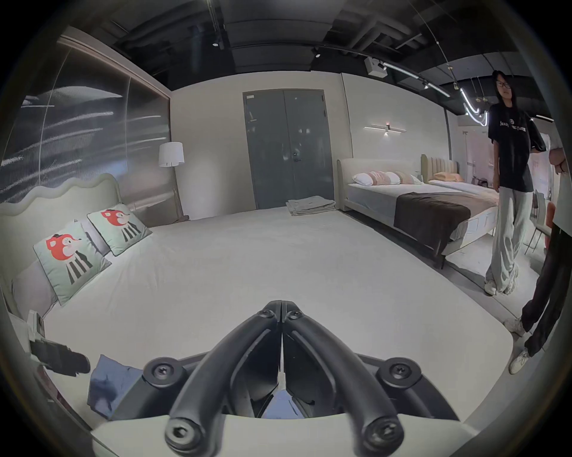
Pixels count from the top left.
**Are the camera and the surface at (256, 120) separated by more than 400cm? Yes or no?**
no

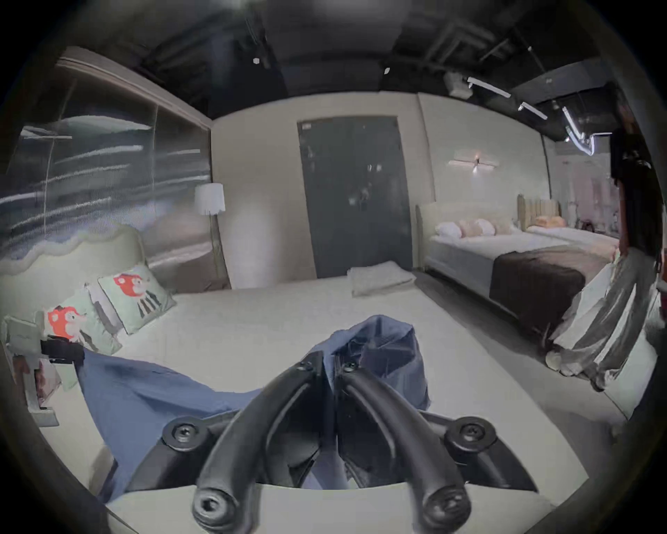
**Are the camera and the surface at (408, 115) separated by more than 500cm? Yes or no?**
no

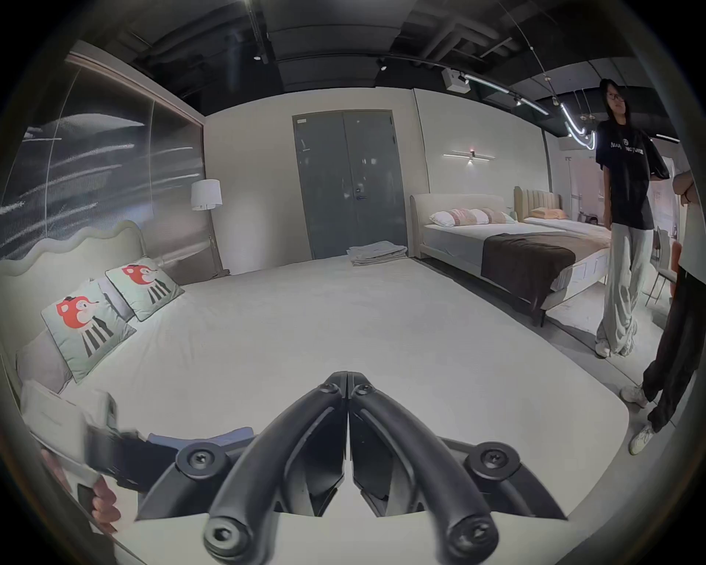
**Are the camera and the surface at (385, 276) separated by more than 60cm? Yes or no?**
yes

